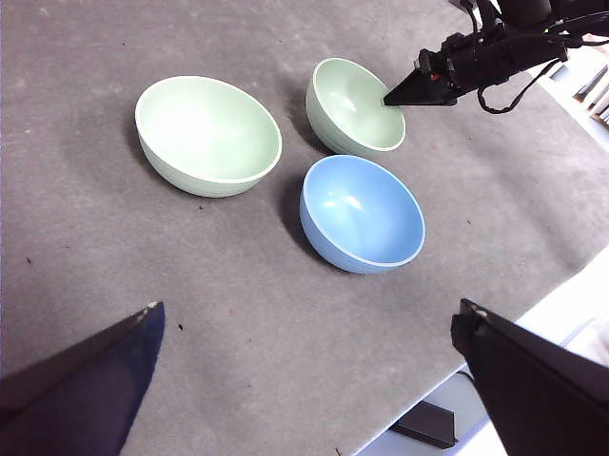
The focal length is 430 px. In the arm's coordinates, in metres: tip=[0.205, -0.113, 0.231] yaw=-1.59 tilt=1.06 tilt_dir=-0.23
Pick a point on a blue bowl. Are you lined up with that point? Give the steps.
Blue bowl: pixel (363, 222)
Going straight down, the gripper lands: below the image
Offset right in the image ≈ 0.144 m
Offset up in the image ≈ 0.248 m
Image right, in the arm's axes = (cos(yaw), sin(yaw)) = (cos(-1.59), sin(-1.59)) = (-0.019, -1.000)
Image up, in the arm's axes = (-sin(yaw), cos(yaw)) = (1.000, -0.019)
Move = offset right * image right + offset up * image up = 0.144 * (-0.019, -1.000) + 0.248 * (1.000, -0.019) = (0.245, -0.149) m
Goal = tip + move = (0.205, -0.113) + (0.245, -0.149) = (0.450, -0.262) m
Length of the move = sqrt(0.245^2 + (-0.149)^2) = 0.287 m
Lined up (within 0.02 m)? 0.287 >= 0.02, so no
